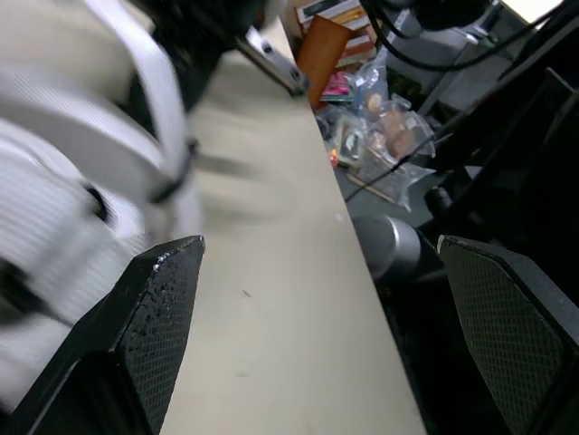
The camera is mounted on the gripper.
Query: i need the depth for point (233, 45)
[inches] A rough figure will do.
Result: 7 in.
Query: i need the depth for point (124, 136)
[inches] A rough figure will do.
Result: 5 in.
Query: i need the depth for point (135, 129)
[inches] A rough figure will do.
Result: 5 in.
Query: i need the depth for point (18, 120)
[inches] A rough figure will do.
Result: 4 in.
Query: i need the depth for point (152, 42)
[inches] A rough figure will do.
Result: 4 in.
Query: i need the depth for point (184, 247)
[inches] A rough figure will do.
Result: 3 in.
